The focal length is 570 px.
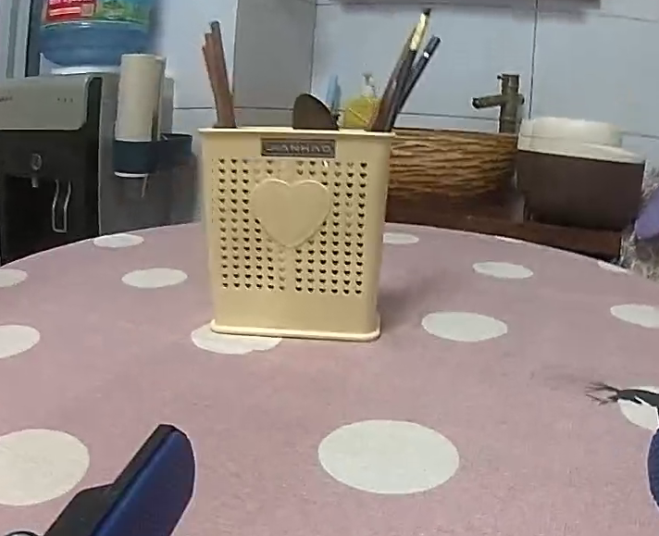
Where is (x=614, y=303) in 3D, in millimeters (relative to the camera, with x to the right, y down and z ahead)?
(286, 36, 524)

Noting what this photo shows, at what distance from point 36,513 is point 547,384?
0.314m

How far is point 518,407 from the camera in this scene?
0.324 meters

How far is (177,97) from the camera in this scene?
1.221 m

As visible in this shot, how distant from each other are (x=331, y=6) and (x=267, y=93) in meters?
0.363

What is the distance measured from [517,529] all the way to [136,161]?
3.243 feet

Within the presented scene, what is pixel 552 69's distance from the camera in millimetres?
1277

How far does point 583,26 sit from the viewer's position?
1.220m

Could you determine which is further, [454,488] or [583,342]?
[583,342]

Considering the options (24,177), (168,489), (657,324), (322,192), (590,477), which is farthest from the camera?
(24,177)

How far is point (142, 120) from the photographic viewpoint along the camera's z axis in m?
1.021

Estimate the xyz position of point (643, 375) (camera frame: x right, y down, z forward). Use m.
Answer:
(0.223, 0.079, 0.358)

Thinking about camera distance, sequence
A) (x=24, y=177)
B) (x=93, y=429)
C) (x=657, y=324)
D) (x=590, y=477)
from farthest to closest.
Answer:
1. (x=24, y=177)
2. (x=657, y=324)
3. (x=93, y=429)
4. (x=590, y=477)

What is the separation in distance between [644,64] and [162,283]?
4.063 feet

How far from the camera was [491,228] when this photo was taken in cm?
96.3

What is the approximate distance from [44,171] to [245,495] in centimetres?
101.6

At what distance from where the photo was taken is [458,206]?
1055 mm

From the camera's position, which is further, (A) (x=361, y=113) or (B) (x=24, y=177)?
(A) (x=361, y=113)

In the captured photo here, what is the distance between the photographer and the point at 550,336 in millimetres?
438

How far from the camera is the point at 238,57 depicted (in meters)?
1.162

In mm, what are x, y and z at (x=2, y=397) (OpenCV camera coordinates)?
(-214, 81, 316)

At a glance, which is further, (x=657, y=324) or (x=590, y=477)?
(x=657, y=324)

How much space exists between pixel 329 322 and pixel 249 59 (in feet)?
3.098
